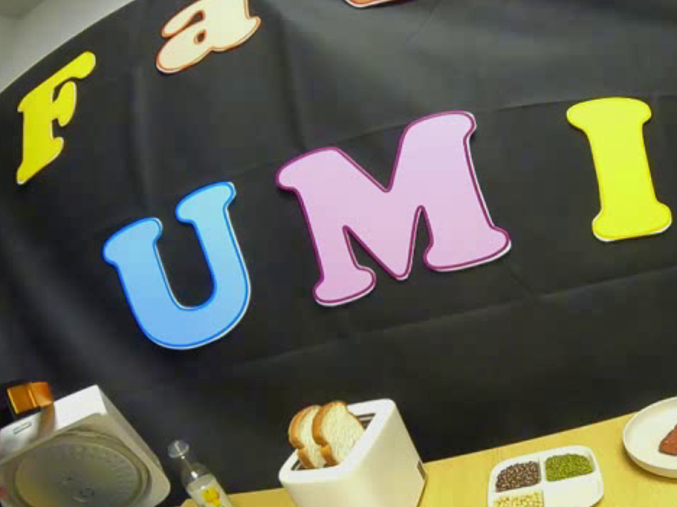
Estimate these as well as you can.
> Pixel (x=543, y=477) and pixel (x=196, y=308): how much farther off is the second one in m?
Approximately 0.386 metres.
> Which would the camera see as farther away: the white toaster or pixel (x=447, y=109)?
That's pixel (x=447, y=109).
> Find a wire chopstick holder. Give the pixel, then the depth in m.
I don't see the wire chopstick holder anywhere in the frame.
